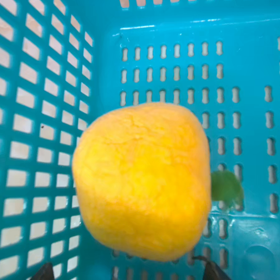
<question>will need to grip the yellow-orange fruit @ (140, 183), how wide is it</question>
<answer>2.0 in.</answer>
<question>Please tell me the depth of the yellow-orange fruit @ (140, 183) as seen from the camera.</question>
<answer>2.7 in.</answer>
